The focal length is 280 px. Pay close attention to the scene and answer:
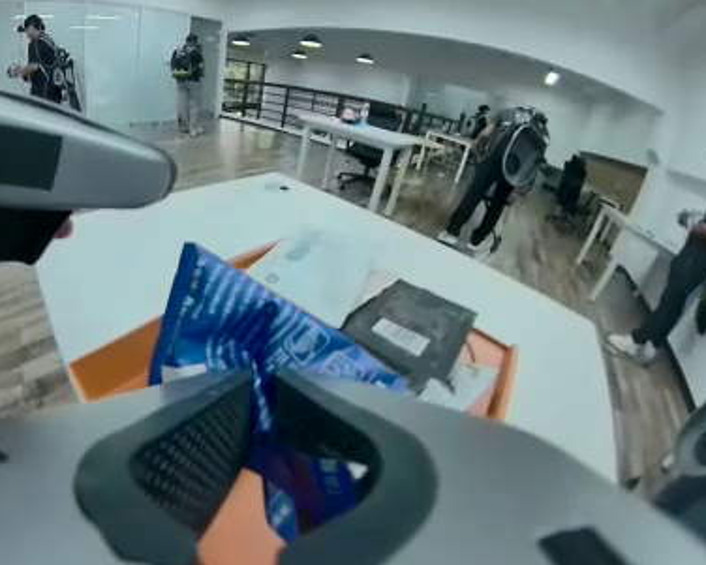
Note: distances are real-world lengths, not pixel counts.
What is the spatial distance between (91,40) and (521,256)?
6.670 metres

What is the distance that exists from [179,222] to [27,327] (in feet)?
3.827

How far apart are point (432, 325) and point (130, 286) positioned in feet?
1.020

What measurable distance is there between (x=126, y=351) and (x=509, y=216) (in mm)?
4405

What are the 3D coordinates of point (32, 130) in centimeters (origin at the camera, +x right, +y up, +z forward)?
(-8.6, 4.0, 3.8)

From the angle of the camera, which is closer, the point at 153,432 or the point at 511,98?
the point at 153,432

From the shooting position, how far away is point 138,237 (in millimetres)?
327

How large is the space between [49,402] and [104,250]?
90.4cm

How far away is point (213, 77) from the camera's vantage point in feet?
14.076

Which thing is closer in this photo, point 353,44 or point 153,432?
point 153,432

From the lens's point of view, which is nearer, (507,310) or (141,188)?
(141,188)

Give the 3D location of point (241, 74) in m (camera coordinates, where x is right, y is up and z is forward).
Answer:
(-2.039, 4.191, 4.416)

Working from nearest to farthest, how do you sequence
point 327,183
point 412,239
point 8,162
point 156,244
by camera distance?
1. point 8,162
2. point 156,244
3. point 412,239
4. point 327,183

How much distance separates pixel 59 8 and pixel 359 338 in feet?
19.372

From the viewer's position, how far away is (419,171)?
4.486 metres

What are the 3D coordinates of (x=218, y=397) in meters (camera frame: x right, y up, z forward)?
(-0.042, -0.040, 0.086)

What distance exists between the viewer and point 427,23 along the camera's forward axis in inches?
122.32

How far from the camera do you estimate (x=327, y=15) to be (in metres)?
3.449

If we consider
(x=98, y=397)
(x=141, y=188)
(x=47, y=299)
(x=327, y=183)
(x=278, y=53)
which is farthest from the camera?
(x=278, y=53)

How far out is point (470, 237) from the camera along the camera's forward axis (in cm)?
276.8

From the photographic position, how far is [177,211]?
1.365 ft

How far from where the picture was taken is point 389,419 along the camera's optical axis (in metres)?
0.079

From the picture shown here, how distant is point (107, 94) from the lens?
2890mm
